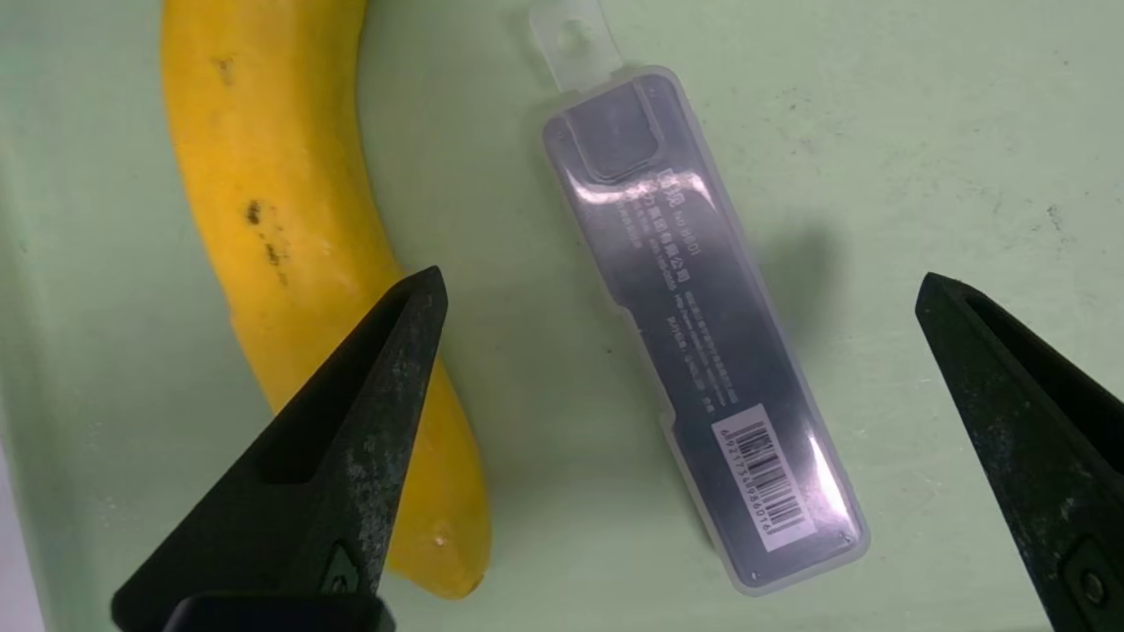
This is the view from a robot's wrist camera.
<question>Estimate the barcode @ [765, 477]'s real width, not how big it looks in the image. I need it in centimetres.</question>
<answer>1.2 centimetres</answer>
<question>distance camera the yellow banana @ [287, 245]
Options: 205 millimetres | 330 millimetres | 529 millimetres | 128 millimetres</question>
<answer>128 millimetres</answer>
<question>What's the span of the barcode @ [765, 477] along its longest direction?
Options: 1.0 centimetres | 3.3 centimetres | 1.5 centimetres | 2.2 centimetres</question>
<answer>3.3 centimetres</answer>
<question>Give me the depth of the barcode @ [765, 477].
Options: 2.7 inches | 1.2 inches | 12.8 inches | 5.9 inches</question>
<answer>5.9 inches</answer>
